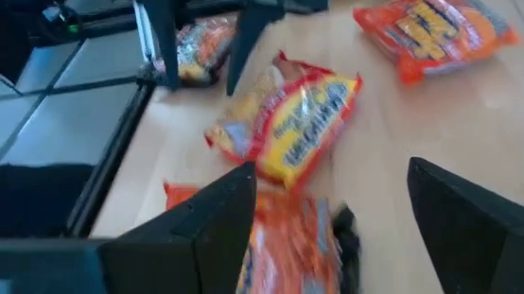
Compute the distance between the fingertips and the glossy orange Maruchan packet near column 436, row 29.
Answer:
Something like 24.9 cm.
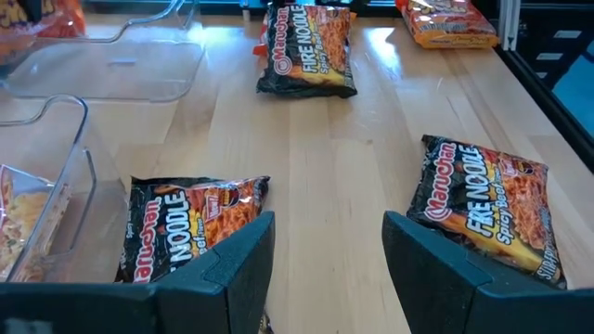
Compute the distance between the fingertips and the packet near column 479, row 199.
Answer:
Something like 21.1 cm.
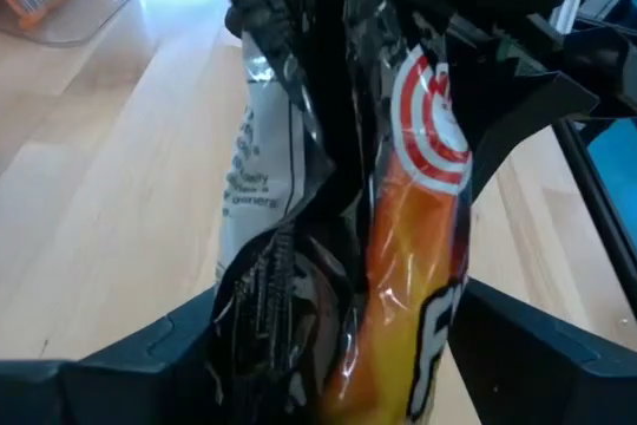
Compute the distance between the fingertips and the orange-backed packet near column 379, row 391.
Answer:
Something like 4.4 cm.
